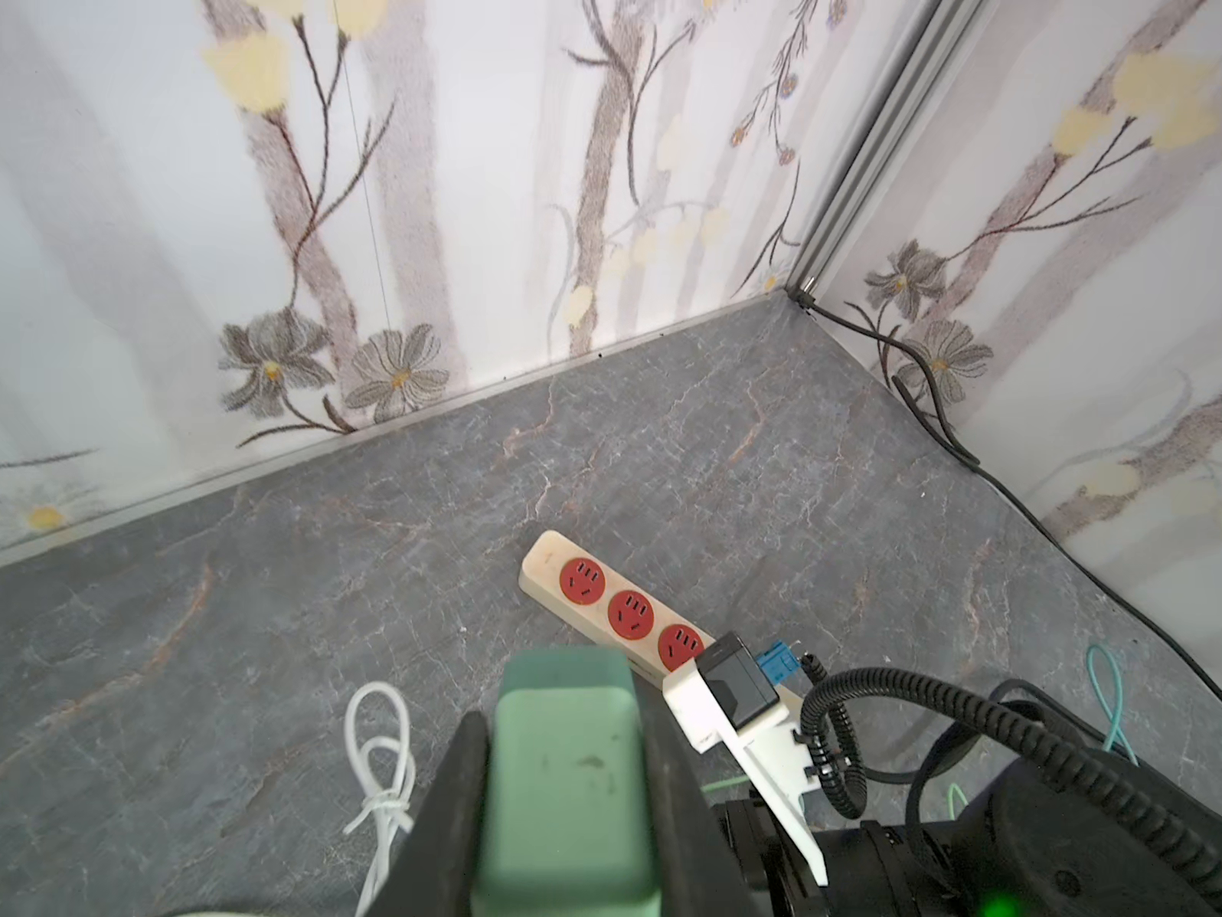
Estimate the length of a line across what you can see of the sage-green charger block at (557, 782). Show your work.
Real span ≈ 2.5 cm
Endpoints: (487, 782), (645, 782)
Apparent span = 645 - 487 = 158 px
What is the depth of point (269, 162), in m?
0.325
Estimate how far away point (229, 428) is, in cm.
43.8
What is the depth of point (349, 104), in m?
0.328
